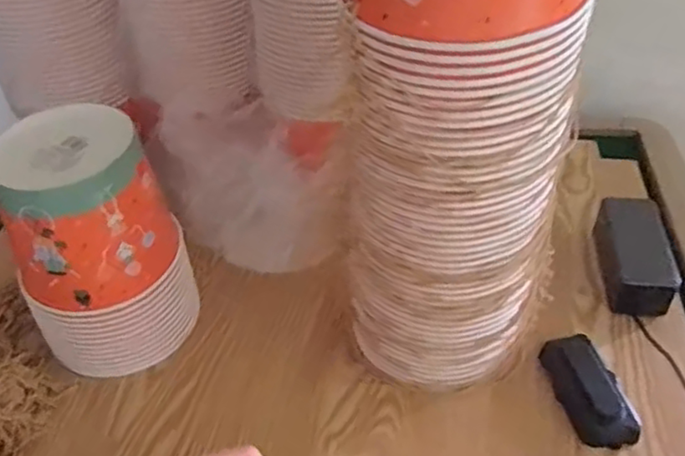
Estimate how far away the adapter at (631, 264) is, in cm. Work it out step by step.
Edges: (622, 198), (650, 317)
Physical size ≈ 12.6 cm
Apparent size = sqrt((650 - 622)^2 + (317 - 198)^2) = 122 px
Focal length ≈ 650 px
Depth = focal length * physical size / apparent size = 650 * 12.6 / 122 = 67.1 cm
